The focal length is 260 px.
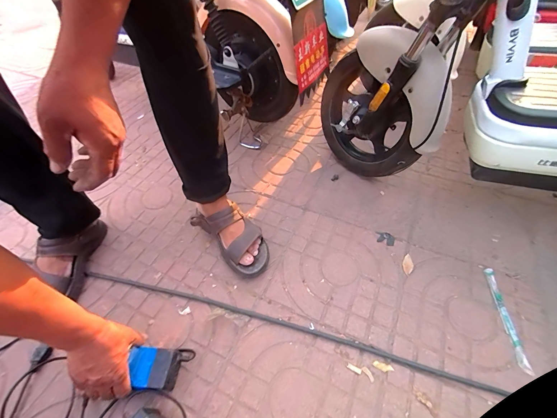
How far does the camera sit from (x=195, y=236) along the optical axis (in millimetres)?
738

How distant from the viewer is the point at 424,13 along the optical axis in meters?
0.87

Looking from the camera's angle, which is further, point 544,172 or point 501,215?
point 501,215

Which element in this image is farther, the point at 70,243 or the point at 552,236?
the point at 552,236

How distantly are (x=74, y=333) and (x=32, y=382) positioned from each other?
303mm

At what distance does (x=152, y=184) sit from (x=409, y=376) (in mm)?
869

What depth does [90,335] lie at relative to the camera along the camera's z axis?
39.9 cm

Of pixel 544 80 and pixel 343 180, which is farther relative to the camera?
pixel 343 180

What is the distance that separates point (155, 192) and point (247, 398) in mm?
634

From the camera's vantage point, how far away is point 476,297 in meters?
0.62

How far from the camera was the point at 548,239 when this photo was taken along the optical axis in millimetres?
715

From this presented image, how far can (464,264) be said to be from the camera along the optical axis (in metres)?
0.67

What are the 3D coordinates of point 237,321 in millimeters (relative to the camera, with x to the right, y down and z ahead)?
(-90, 249, 578)

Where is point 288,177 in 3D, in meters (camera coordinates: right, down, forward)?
(0.034, -0.106, 0.880)

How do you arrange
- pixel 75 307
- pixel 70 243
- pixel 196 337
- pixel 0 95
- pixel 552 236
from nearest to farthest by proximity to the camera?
pixel 75 307 → pixel 0 95 → pixel 196 337 → pixel 70 243 → pixel 552 236

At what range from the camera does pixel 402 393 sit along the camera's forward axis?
20.00 inches

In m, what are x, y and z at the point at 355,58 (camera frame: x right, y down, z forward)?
(0.205, -0.399, 0.695)

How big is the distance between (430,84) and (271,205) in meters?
0.51

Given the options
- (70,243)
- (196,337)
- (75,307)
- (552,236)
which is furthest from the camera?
(552,236)

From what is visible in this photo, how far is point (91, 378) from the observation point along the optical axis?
420 mm

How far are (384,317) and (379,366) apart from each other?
0.10 metres

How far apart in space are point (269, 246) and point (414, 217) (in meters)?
0.44

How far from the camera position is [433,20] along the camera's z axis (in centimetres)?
50.8
